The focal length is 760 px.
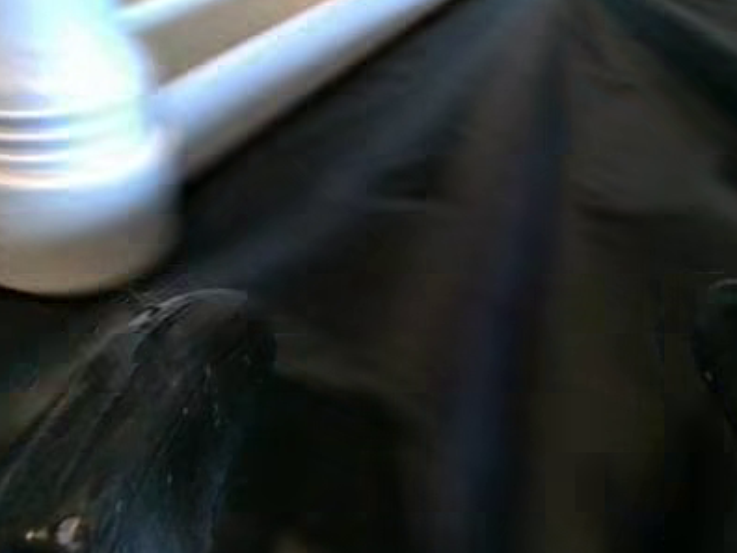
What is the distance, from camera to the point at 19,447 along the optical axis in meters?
0.068

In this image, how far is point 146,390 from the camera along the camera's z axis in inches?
2.94

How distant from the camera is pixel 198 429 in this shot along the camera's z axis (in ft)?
0.257

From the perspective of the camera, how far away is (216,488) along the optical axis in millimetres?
85

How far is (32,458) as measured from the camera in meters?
0.066

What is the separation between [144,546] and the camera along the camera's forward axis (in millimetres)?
70

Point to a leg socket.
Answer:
(51,179)

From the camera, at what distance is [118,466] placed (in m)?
0.068

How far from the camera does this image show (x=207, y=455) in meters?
0.081
